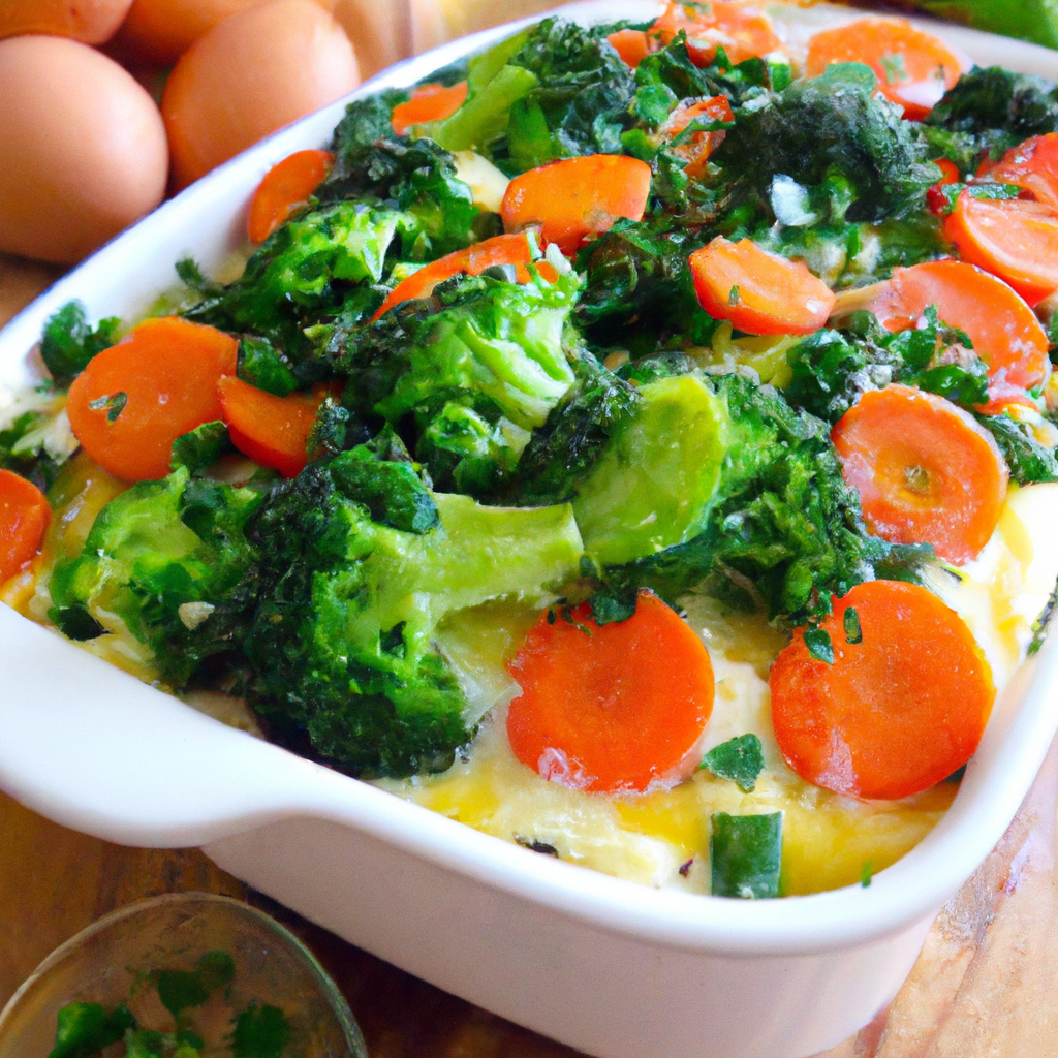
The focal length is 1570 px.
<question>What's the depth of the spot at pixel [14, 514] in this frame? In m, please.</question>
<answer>0.269 metres.</answer>
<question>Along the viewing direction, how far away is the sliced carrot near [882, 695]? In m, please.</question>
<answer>0.234 metres.</answer>
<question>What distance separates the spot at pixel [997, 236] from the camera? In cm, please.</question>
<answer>28.7 centimetres.</answer>
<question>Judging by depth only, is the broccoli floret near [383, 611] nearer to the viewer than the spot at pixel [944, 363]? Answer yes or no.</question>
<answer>Yes.</answer>
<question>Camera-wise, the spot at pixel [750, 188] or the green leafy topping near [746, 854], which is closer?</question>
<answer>The green leafy topping near [746, 854].</answer>
